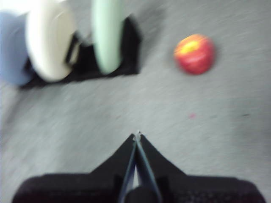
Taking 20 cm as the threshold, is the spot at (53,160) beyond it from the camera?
yep

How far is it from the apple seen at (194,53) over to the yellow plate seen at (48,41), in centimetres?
29.1 cm

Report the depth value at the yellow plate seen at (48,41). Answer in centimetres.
39.1 cm

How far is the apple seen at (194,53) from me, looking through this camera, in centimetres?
35.5 cm

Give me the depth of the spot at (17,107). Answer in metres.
0.569 m

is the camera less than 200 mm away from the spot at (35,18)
nope

